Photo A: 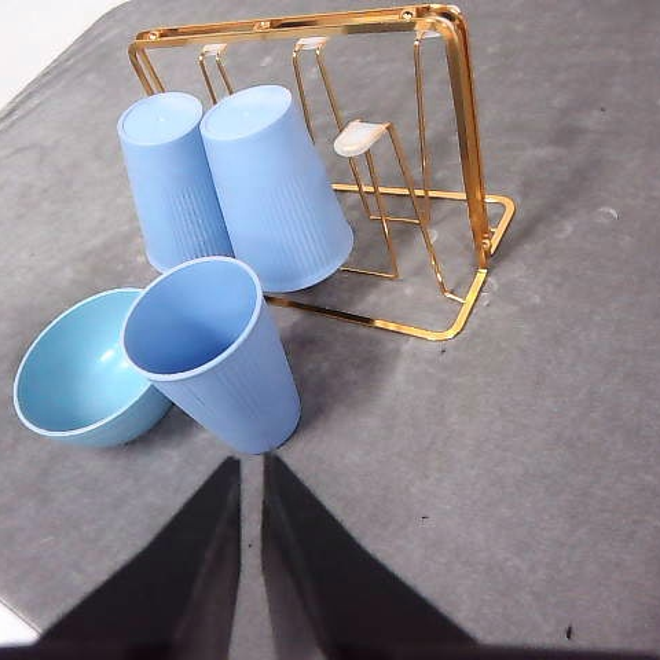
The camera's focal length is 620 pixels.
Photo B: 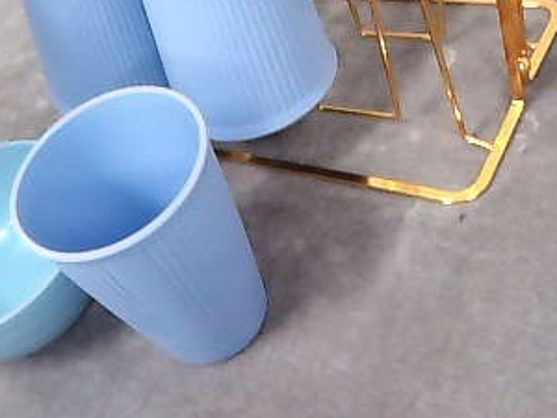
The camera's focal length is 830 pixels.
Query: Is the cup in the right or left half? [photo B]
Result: left
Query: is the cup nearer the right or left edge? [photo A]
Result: left
